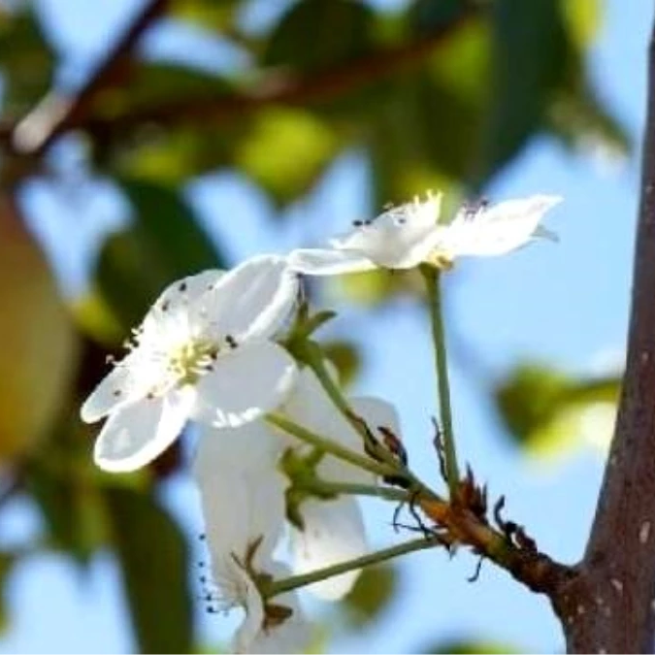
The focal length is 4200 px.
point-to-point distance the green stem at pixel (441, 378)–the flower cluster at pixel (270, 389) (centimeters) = 2.0
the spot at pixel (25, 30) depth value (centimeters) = 105.0
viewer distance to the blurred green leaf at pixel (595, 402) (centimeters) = 83.5
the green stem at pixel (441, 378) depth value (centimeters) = 49.0
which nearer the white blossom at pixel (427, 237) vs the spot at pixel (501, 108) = white blossom at pixel (427, 237)
